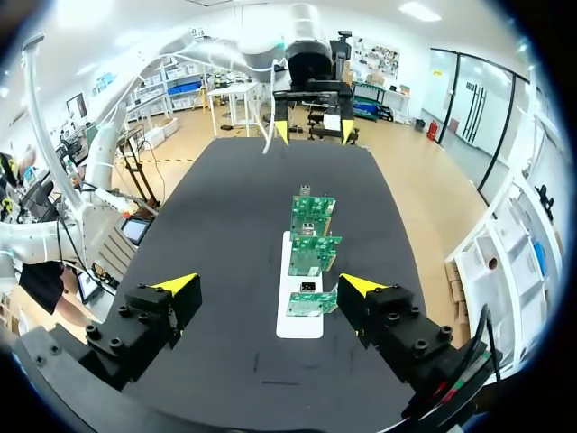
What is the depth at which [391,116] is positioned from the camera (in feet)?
10.511

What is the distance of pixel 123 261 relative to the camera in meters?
0.579

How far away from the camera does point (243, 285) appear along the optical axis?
0.339 metres

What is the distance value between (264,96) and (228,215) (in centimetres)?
390.9

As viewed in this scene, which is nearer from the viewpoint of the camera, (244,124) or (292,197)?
(292,197)

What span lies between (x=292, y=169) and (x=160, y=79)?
5.053m

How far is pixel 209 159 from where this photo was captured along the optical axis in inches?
26.23

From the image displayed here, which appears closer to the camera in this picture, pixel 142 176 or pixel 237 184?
pixel 237 184

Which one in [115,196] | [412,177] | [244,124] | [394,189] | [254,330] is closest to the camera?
[254,330]

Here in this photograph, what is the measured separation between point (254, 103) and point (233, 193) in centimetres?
277.8

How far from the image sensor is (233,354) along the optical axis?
243mm

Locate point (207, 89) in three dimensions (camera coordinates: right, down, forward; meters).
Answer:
(-1.504, -2.633, 3.334)

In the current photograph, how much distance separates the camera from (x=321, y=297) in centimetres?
20.1

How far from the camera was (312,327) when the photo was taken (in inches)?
10.85

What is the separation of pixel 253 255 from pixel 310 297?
0.662 feet

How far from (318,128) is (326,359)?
2583mm

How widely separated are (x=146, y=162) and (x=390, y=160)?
3351mm

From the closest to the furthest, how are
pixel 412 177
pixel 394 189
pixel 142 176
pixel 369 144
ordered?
pixel 142 176, pixel 394 189, pixel 412 177, pixel 369 144

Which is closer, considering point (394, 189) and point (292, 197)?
point (292, 197)

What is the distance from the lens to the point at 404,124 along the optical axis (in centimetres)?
328.2

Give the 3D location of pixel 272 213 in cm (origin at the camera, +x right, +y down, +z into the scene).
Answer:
(-1.1, 0.6, 46.9)

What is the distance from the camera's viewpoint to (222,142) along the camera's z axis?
30.00 inches

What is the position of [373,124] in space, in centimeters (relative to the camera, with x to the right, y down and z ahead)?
(182.3, -164.6, 300.6)
